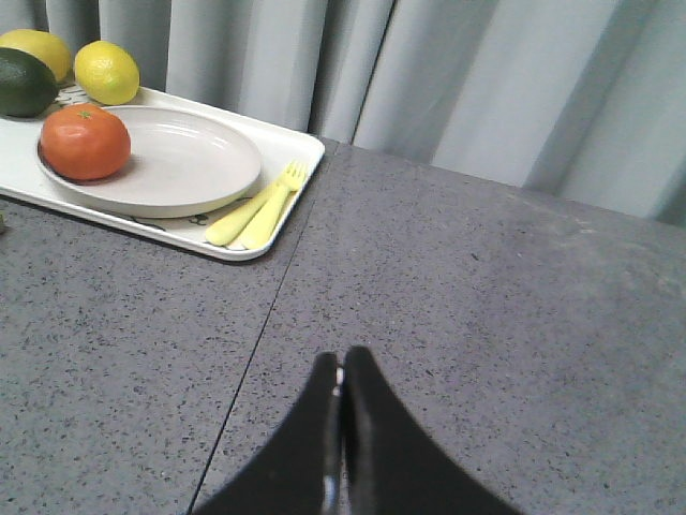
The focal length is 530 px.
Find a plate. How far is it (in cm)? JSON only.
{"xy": [191, 165], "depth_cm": 53.6}
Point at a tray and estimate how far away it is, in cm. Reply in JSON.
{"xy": [282, 145], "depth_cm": 61.8}
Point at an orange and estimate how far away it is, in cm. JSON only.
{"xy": [84, 140], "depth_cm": 43.9}
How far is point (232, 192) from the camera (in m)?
0.463
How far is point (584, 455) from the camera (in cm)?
34.4
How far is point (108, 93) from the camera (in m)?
0.580
